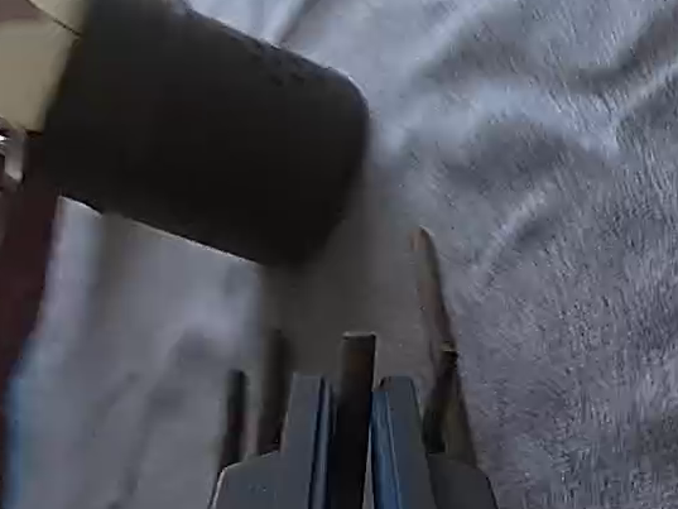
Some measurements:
Q: The dark cylindrical holder: how wide, in mm?
A: 67
Q: Say the depth of the dark cylindrical holder. I need it in mm.
A: 229
